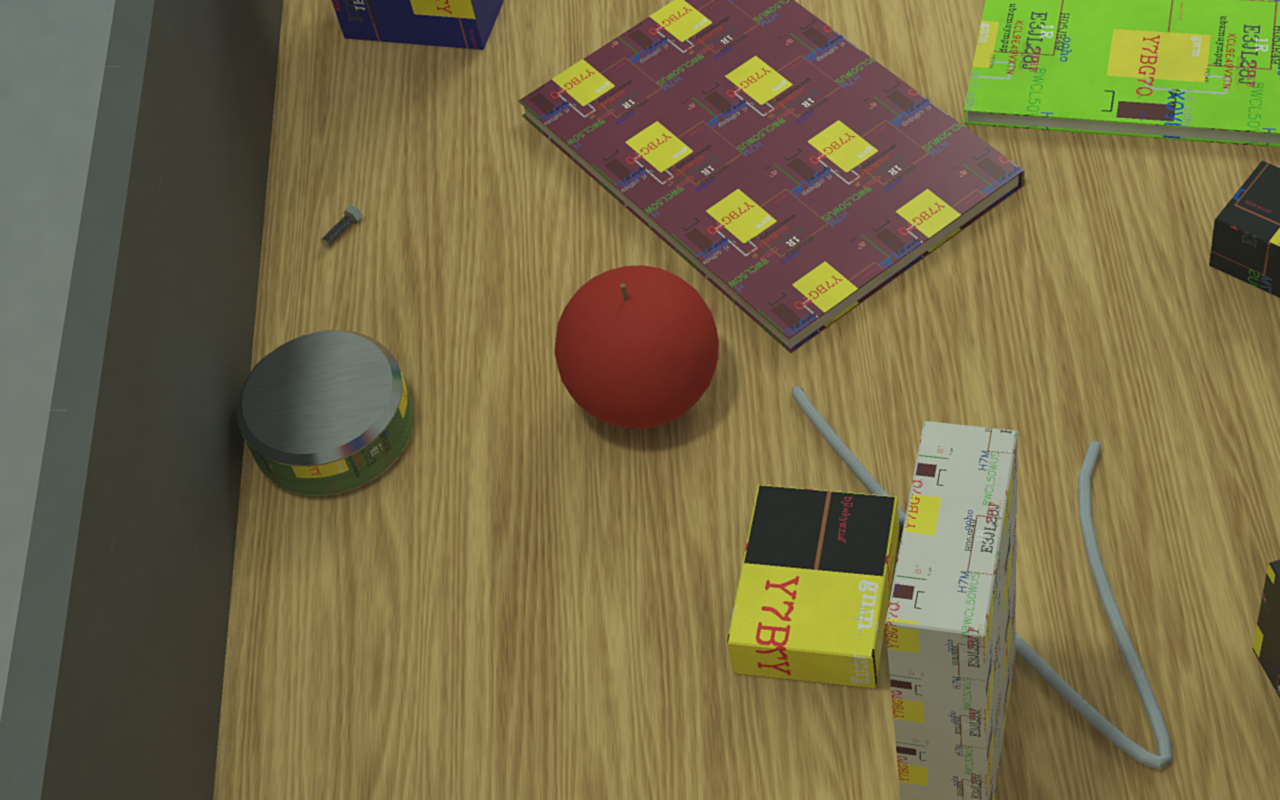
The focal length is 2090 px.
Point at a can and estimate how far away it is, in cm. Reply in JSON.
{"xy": [325, 412], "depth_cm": 103.8}
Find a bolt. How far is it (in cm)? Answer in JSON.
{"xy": [342, 225], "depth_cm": 115.2}
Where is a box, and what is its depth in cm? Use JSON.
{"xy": [954, 613], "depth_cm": 75.8}
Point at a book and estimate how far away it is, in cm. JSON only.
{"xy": [771, 156], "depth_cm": 113.0}
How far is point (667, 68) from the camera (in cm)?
118.1
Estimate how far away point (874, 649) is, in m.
0.925
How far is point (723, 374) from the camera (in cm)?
106.2
